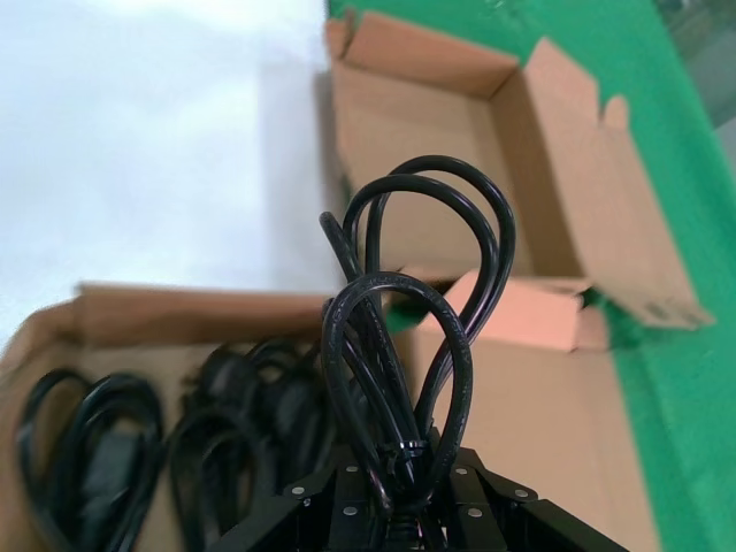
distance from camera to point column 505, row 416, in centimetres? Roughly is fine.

34 cm, roughly.

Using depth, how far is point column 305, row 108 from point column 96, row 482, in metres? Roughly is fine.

0.32 m or so.

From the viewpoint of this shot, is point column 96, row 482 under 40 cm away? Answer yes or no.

yes

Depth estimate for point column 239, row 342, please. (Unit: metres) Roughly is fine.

I'd estimate 0.30 m.

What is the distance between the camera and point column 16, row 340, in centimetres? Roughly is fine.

It's roughly 22 cm from the lens.

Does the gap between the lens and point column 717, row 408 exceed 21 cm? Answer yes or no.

yes

